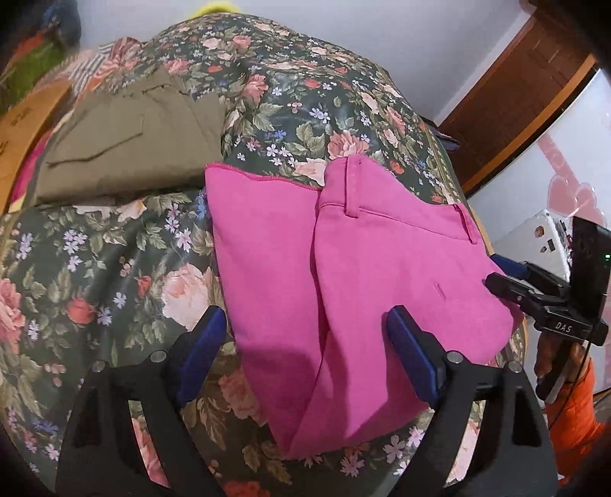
**distance camera point 306,220
(in inches) Format: JSON**
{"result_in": 5}

**Quick check: how far is the floral quilt at pixel 114,275 from the folded olive garment at pixel 126,149 in inches? Format: JSON**
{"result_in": 5}

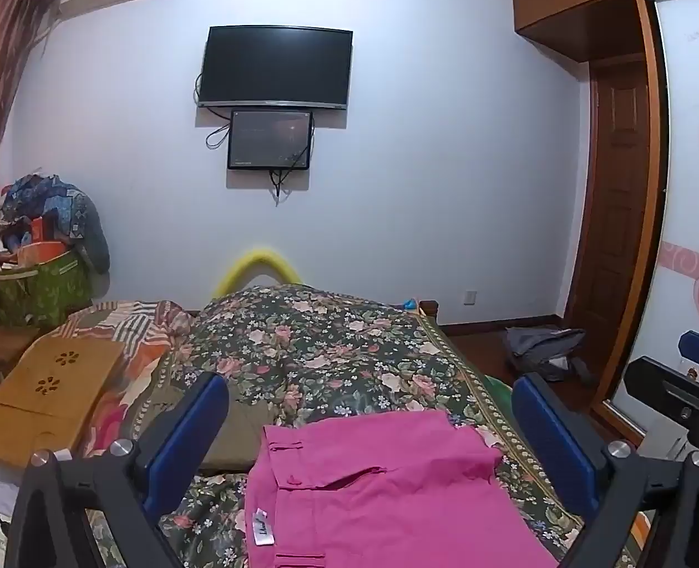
**distance camera the floral bedspread at pixel 324,343
(in inches) Format: JSON**
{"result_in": 32}

**Quick check: how far is the floral bedspread at pixel 324,343 from point 491,321 in inches? Format: JSON**
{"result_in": 68}

